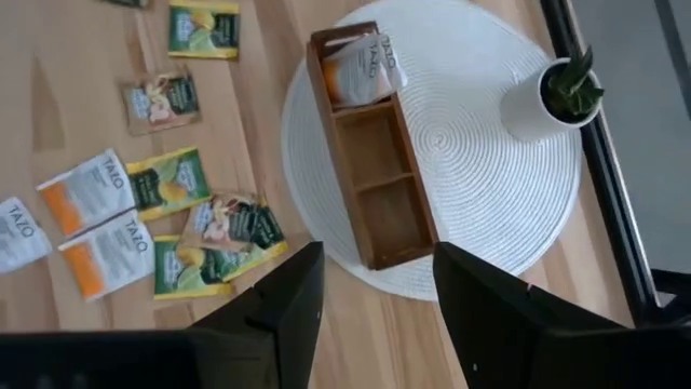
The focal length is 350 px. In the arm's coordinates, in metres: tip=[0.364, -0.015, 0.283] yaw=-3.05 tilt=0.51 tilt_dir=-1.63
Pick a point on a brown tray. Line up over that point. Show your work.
Brown tray: pixel (378, 184)
Where the gripper would land: (338, 247)
Offset right in the picture ≈ 0.038 m
Offset up in the picture ≈ 0.065 m
Picture right, in the arm's axes = (cos(yaw), sin(yaw)) = (cos(-3.05), sin(-3.05)) = (-0.996, -0.091)
Picture up, in the arm's axes = (-sin(yaw), cos(yaw)) = (0.091, -0.996)
Move = offset right * picture right + offset up * picture up = 0.038 * (-0.996, -0.091) + 0.065 * (0.091, -0.996) = (-0.032, -0.068) m
Goal = tip + move = (0.364, -0.015) + (-0.032, -0.068) = (0.332, -0.083) m
Length of the move = sqrt((-0.032)^2 + (-0.068)^2) = 0.075 m
Lined up to begin with (within 0.02 m)? 0.075 >= 0.02, so no
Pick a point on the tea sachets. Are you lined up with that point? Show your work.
Tea sachets: pixel (162, 205)
Where the gripper would land: (338, 247)
Offset right in the picture ≈ -0.189 m
Offset up in the picture ≈ 0.042 m
Picture right, in the arm's axes = (cos(yaw), sin(yaw)) = (cos(-3.05), sin(-3.05)) = (-0.996, -0.091)
Picture up, in the arm's axes = (-sin(yaw), cos(yaw)) = (0.091, -0.996)
Move = offset right * picture right + offset up * picture up = -0.189 * (-0.996, -0.091) + 0.042 * (0.091, -0.996) = (0.192, -0.025) m
Goal = tip + move = (0.364, -0.015) + (0.192, -0.025) = (0.556, -0.040) m
Length of the move = sqrt(0.192^2 + (-0.025)^2) = 0.194 m
Lined up (within 0.02 m)? 0.194 >= 0.02, so no
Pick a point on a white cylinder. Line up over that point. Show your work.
White cylinder: pixel (534, 108)
Where the gripper would land: (338, 247)
Offset right in the picture ≈ 0.203 m
Offset up in the picture ≈ 0.146 m
Picture right, in the arm's axes = (cos(yaw), sin(yaw)) = (cos(-3.05), sin(-3.05)) = (-0.996, -0.091)
Picture up, in the arm's axes = (-sin(yaw), cos(yaw)) = (0.091, -0.996)
Move = offset right * picture right + offset up * picture up = 0.203 * (-0.996, -0.091) + 0.146 * (0.091, -0.996) = (-0.189, -0.164) m
Goal = tip + move = (0.364, -0.015) + (-0.189, -0.164) = (0.175, -0.179) m
Length of the move = sqrt((-0.189)^2 + (-0.164)^2) = 0.250 m
Lined up to begin with (within 0.02 m)? 0.250 >= 0.02, so no
